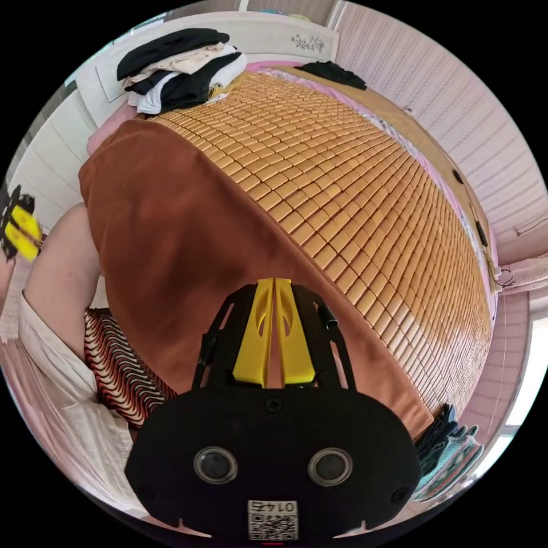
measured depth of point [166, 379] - 0.17 m
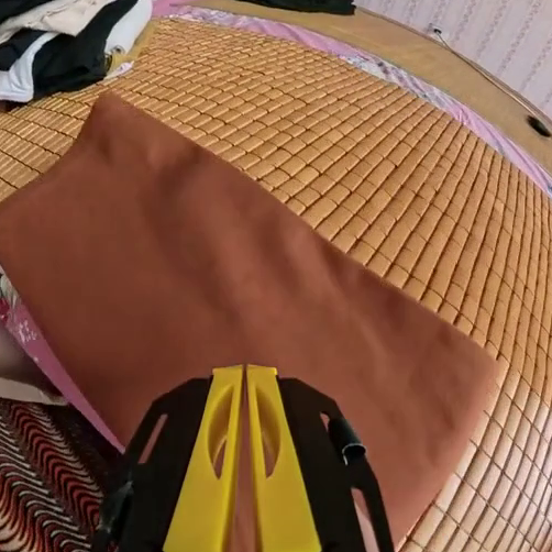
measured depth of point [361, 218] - 0.40 m
